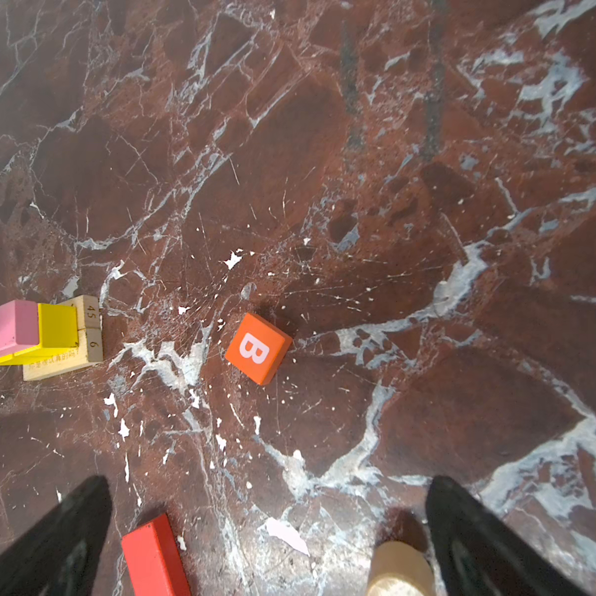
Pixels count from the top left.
To hide the red brick at (153, 560), which half of the photo should you cover, the left or right? -> left
For someone opposite the camera, to bring the red brick at (153, 560) closer to the tan cylinder at (399, 572), should I say move it to your right or left? -> left
If the tan cylinder at (399, 572) had been mistakenly moved to exactly where the orange-red cube at (257, 348) is, which way would it need to go back in the image, left or right? -> right
